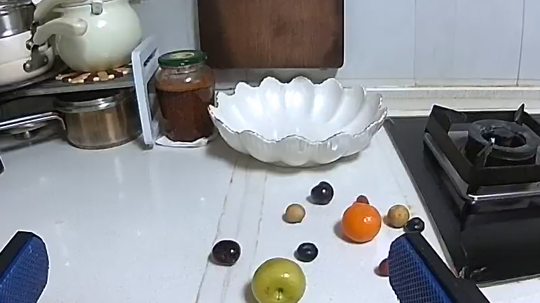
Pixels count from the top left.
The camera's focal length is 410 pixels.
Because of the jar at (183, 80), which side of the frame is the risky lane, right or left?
left
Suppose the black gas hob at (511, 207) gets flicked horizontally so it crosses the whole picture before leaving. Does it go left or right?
left
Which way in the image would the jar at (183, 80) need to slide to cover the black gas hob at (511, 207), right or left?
right
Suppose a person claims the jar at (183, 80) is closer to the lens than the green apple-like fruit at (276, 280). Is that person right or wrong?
wrong
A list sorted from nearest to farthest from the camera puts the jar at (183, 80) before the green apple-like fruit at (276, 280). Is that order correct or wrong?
wrong
